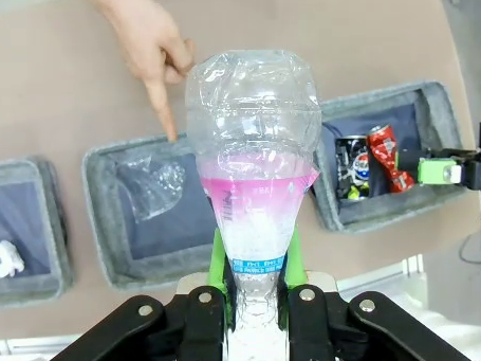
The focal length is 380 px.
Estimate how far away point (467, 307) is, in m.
1.764
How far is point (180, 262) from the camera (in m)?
0.620
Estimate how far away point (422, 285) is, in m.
0.842
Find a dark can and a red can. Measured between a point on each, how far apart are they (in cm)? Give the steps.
Dark can: at (351, 147), depth ≈ 64.0 cm
Red can: at (382, 142), depth ≈ 64.6 cm
Offset across the image ≈ 6.1 cm
Depth offset = 64.6 − 64.0 = 0.6 cm
Straight-line distance = √(offset across the image² + depth offset²) = √(6.1² + 0.6²) = 6.1 cm
